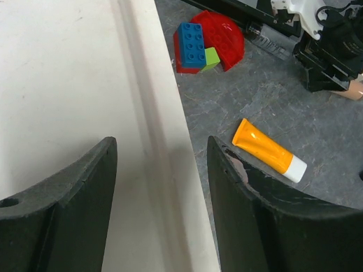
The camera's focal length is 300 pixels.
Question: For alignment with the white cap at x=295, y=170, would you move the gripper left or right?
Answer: Right.

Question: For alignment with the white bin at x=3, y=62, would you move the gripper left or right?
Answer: Left.

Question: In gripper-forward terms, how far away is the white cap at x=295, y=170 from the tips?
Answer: Approximately 12.4 cm.

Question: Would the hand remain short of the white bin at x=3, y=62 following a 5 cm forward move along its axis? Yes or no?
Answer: No.

